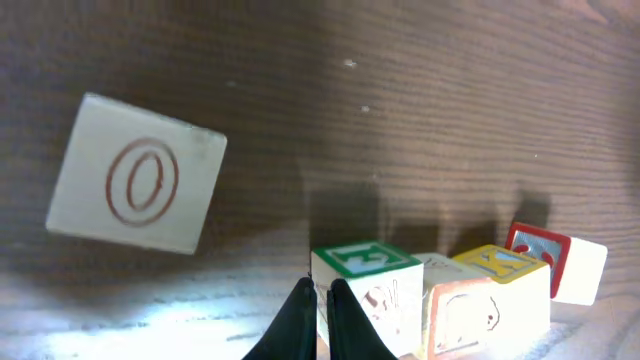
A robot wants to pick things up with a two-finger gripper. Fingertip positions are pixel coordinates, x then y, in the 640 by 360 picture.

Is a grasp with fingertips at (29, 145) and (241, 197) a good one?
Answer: Yes

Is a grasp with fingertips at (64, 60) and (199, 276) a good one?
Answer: Yes

